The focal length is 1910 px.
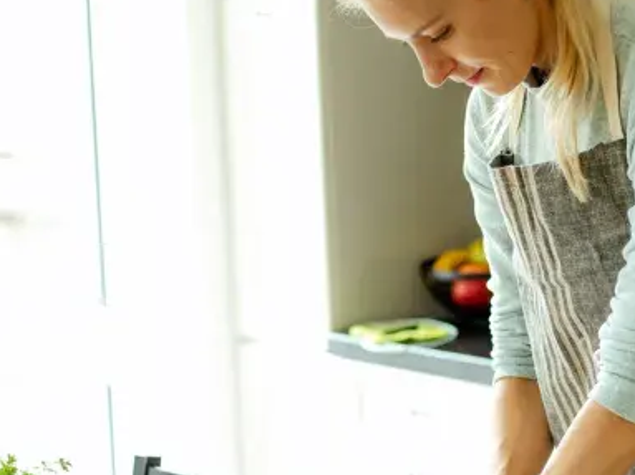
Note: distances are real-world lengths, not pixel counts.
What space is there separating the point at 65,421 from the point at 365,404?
652mm

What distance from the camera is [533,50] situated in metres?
1.86

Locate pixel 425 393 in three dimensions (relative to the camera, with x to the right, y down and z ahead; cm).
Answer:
(18, 26, 320)

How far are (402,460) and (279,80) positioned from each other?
2.38 feet

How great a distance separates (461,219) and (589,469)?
6.20 ft

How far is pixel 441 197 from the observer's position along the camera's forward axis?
3532 millimetres

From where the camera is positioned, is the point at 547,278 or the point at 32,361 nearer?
the point at 547,278

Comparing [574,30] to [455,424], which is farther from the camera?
[455,424]

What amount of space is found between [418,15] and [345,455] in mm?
1730

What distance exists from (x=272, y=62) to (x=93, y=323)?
0.61 m

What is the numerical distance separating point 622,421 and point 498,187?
365 mm

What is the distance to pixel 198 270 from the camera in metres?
3.65

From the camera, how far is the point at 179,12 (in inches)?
141

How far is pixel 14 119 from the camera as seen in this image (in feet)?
11.7

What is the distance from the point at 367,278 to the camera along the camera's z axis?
3415 millimetres

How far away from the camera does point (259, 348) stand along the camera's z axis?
3658 millimetres

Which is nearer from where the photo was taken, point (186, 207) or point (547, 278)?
point (547, 278)

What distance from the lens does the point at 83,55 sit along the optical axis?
3.66m

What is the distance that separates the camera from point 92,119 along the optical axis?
367 centimetres

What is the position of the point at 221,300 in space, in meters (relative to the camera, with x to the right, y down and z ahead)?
(-0.18, 0.12, 3.68)

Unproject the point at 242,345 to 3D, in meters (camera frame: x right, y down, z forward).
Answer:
(-0.14, 0.21, 3.69)
